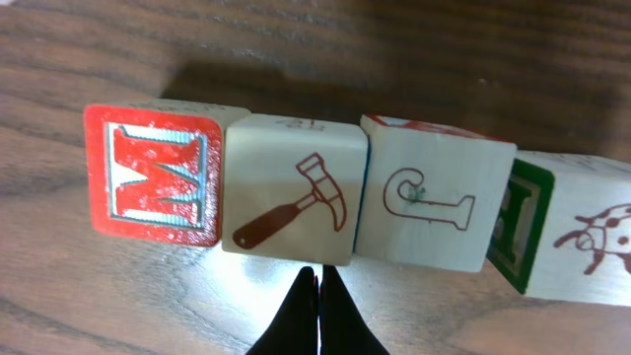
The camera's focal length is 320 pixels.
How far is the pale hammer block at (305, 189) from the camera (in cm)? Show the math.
Physical size ≈ 3.0 cm
Edge pixels: (224, 180), (361, 196)
Apparent size = √((361 − 224)² + (196 − 180)²) = 138 px
Depth = focal length × physical size ÷ apparent size = 320 × 3.0 ÷ 138 = 7.0 cm
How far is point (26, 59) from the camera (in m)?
0.095
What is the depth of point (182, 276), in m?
0.111
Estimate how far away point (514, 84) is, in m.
0.089
